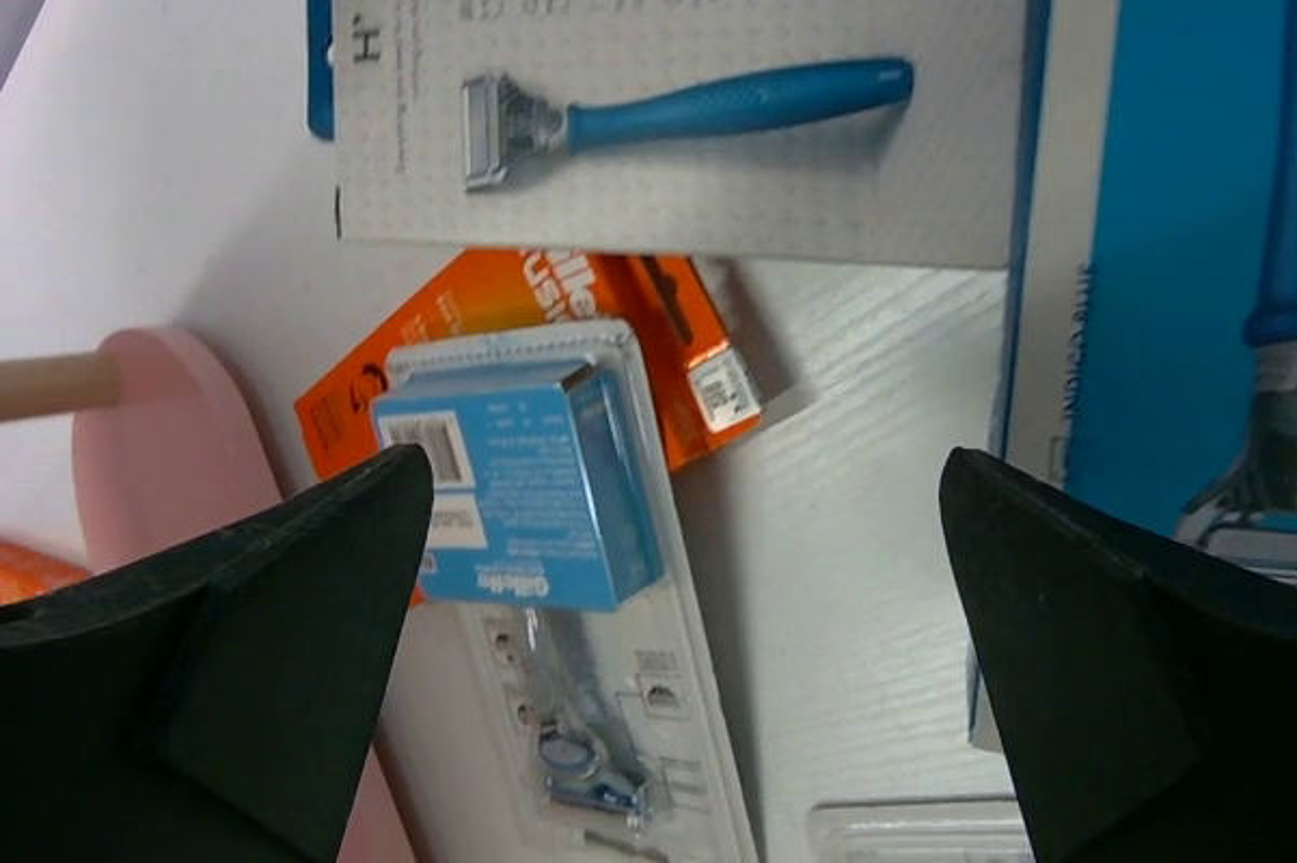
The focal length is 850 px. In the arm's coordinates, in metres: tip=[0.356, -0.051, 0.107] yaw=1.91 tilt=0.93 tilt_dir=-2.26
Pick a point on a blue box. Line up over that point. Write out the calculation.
Blue box: at (544, 516)
Where the gripper would land: (888, 375)
Error right in the picture ~ -0.083 m
Error up in the picture ~ -0.043 m
Picture right, in the arm's axes = (cos(yaw), sin(yaw)) = (cos(1.91), sin(1.91)) = (-0.333, 0.943)
Picture up, in the arm's axes = (-sin(yaw), cos(yaw)) = (-0.943, -0.333)
Move = error right * picture right + error up * picture up = -0.083 * (-0.333, 0.943) + (-0.043) * (-0.943, -0.333) = (0.068, -0.064) m
Target = tip + move = (0.356, -0.051) + (0.068, -0.064) = (0.424, -0.115) m
Distance to move = sqrt(0.068**2 + (-0.064)**2) = 0.093 m
Lined up before moving (within 0.02 m)? 0.093 >= 0.02, so no
